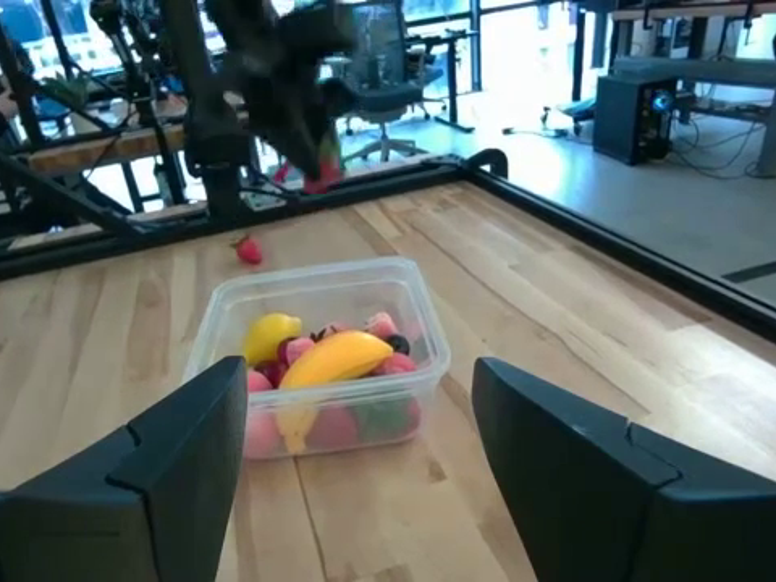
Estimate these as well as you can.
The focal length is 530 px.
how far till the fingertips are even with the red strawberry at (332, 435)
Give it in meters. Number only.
0.185
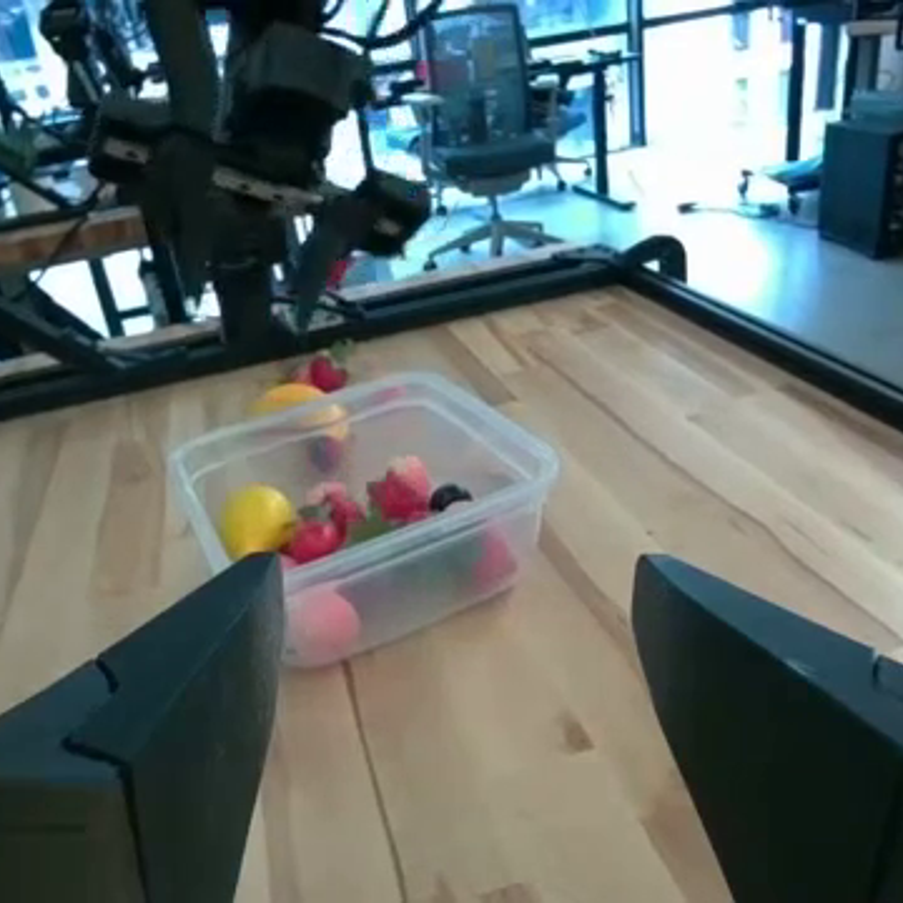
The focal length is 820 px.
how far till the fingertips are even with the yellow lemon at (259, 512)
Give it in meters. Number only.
0.296
